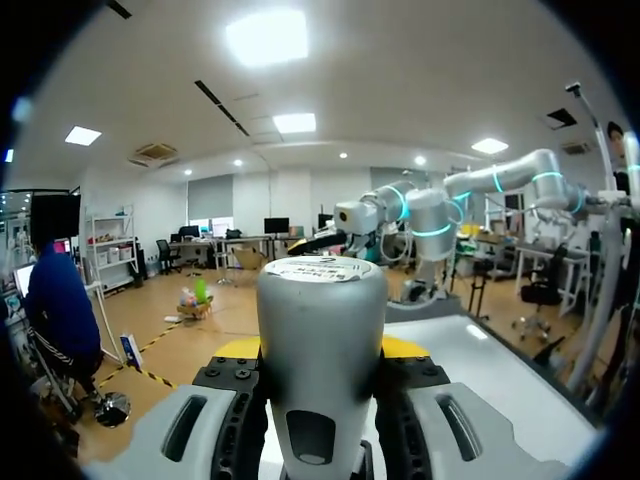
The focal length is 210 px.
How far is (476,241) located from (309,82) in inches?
161.68

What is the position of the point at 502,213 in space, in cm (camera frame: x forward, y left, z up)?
(358.4, -410.1, 79.2)

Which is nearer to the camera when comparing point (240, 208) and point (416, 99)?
point (416, 99)

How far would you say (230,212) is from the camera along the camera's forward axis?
493.4 cm

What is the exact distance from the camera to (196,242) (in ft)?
14.574

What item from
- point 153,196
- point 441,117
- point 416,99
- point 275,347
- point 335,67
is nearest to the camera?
point 275,347

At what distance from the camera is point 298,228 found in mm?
4989

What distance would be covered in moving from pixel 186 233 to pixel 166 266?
1.032 meters

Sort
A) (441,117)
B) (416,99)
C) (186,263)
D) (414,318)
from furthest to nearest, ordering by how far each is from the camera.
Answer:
(186,263) → (441,117) → (416,99) → (414,318)

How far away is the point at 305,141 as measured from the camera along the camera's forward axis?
3.572m

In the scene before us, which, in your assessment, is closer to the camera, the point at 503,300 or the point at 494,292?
the point at 503,300

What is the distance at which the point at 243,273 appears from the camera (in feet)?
14.068

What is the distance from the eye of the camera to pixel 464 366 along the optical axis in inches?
13.12

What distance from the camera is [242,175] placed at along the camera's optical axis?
4925mm

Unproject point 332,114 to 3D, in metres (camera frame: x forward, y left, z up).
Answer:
(2.612, -0.104, 1.915)

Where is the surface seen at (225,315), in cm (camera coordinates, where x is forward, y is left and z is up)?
(233.7, 124.2, -84.5)

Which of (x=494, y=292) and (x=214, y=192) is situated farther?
(x=214, y=192)

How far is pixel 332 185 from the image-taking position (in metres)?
5.016

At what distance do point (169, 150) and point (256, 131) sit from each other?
1779 millimetres

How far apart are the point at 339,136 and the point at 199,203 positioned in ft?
12.952

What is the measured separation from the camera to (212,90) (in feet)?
5.348

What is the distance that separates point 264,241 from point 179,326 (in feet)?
10.383

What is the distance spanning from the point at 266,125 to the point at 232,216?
2812 mm
